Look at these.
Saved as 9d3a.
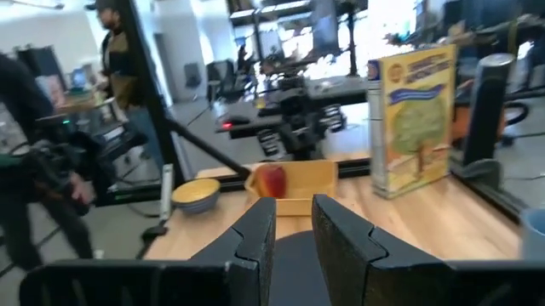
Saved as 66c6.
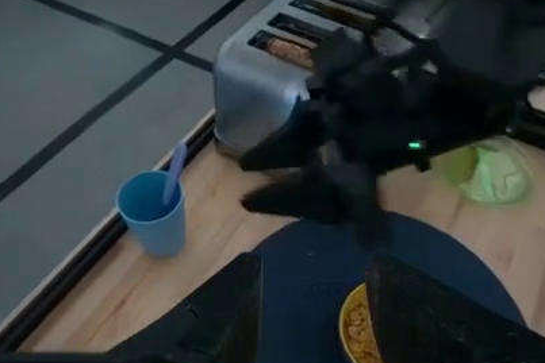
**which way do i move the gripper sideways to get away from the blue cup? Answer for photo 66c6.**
Right.

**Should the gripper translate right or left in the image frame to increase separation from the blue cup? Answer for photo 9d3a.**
Left.

